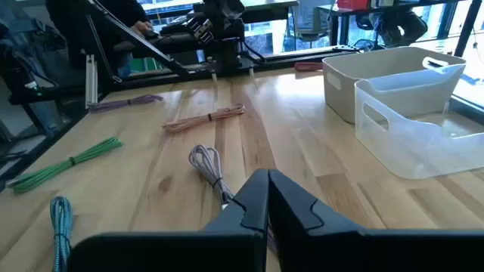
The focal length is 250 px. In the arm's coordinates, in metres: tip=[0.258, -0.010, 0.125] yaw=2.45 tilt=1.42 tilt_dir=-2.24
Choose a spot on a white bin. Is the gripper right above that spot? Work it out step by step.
White bin: pixel (420, 153)
Going straight down, the gripper lands: below the picture
Gap right in the picture ≈ 0.167 m
Gap up in the picture ≈ 0.133 m
Picture right, in the arm's axes = (cos(yaw), sin(yaw)) = (cos(2.45), sin(2.45)) = (-0.770, 0.638)
Picture up, in the arm's axes = (-sin(yaw), cos(yaw)) = (-0.638, -0.770)
Move = gap right · picture right + gap up · picture up = 0.167 · (-0.770, 0.638) + 0.133 · (-0.638, -0.770) = (-0.213, 0.004) m
Goal = tip + move = (0.258, -0.010) + (-0.213, 0.004) = (0.045, -0.006) m
Length of the move = √((-0.213)² + 0.004²) = 0.213 m
Lined up (within 0.02 m)? 0.213 ≥ 0.02, so no
